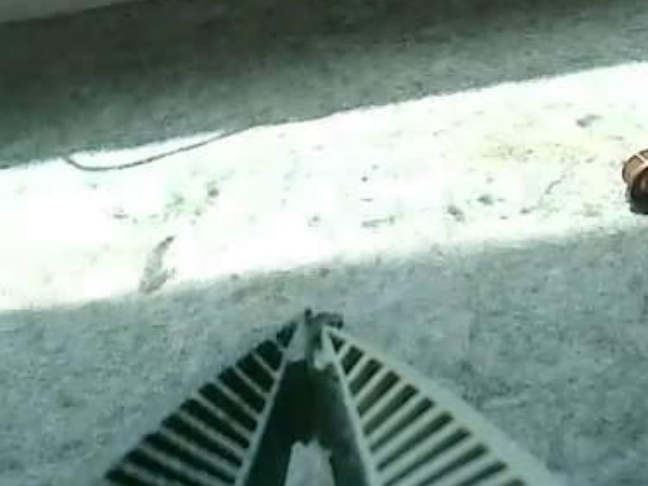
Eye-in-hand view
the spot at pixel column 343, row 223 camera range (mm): 304
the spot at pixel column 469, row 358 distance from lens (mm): 252
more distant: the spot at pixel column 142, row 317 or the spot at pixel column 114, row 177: spot at pixel column 114, row 177
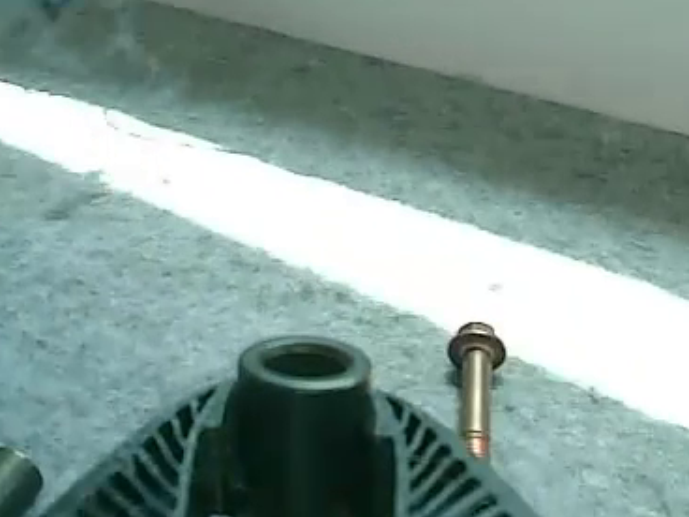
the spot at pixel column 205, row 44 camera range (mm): 514
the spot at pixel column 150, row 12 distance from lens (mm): 550
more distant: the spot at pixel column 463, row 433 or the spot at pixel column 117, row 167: spot at pixel column 117, row 167
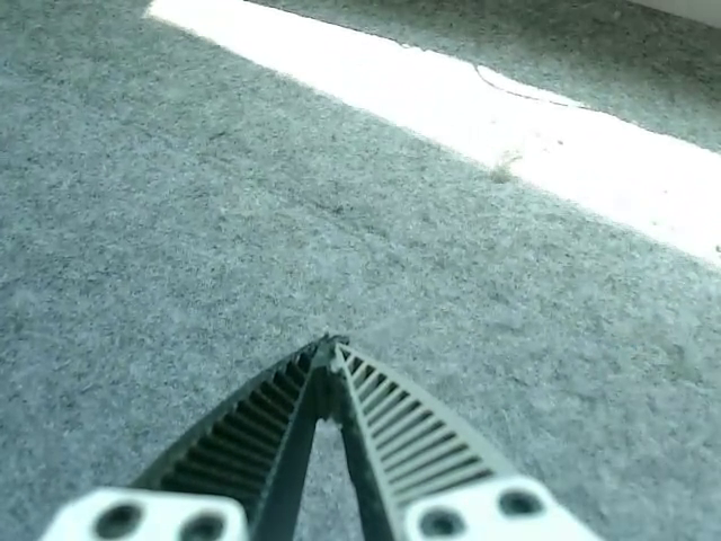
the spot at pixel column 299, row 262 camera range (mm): 251
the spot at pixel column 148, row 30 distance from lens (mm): 344
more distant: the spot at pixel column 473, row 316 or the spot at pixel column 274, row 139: spot at pixel column 274, row 139
